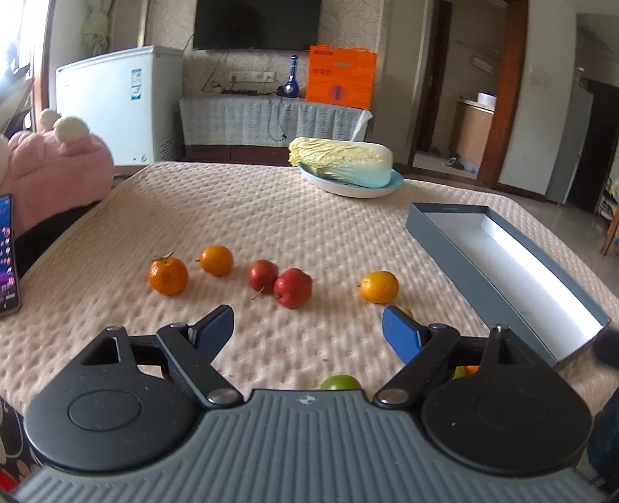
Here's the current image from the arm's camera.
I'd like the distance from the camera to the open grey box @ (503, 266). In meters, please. About 0.35 meters from the camera.
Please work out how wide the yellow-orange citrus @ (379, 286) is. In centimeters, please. It measures about 4 centimeters.
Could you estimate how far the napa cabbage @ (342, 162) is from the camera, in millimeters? That's 496 millimeters.
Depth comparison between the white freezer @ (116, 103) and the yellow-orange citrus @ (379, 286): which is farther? The white freezer is the more distant one.
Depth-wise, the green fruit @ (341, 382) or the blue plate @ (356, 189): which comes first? The green fruit, it seems.
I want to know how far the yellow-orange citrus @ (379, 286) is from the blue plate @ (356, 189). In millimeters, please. 238 millimeters or so.
